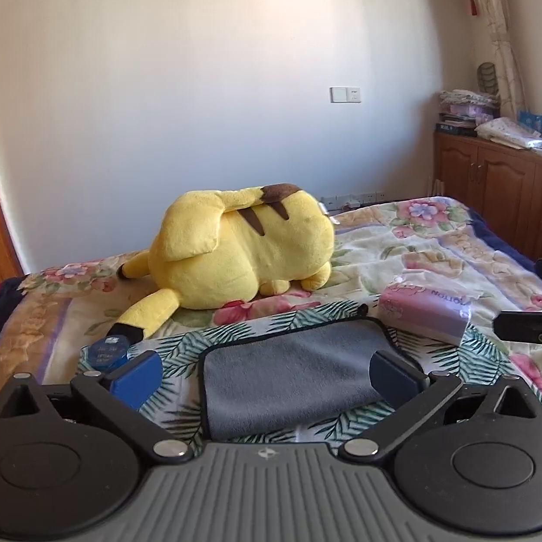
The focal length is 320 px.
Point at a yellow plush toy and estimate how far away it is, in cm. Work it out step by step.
Pixel: (222, 247)
Endpoints: (194, 191), (227, 302)
Apparent size = √((227 − 194)² + (302 − 191)²) = 116 px
Real size ≈ 22.1 cm
Depth = focal length × real size ÷ apparent size = 320 × 22.1 ÷ 116 = 61.0 cm
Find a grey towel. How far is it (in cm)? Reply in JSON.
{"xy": [304, 376], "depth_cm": 41.7}
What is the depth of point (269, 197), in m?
0.619
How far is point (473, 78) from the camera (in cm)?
143.4
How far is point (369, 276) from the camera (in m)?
0.682
